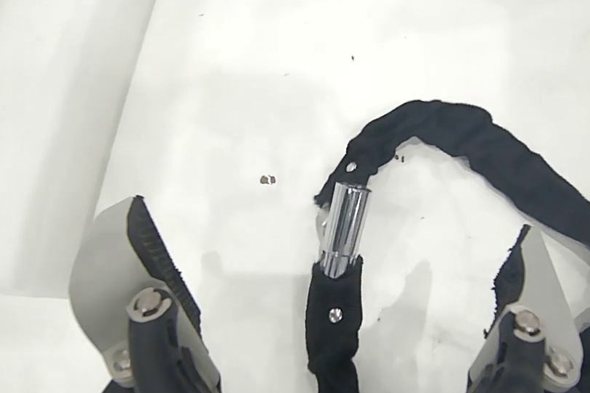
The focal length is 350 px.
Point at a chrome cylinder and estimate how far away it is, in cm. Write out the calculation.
Location: (349, 199)
Edges: (333, 277), (351, 185)
Size in the image = √((351 - 333)² + (277 - 185)²) = 94 px
Physical size ≈ 4.6 cm
Depth = focal length · physical size / size in the image = 350 · 4.6 / 94 = 17.1 cm
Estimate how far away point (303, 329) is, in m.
0.188
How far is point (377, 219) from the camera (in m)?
0.208
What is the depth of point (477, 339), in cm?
19.2
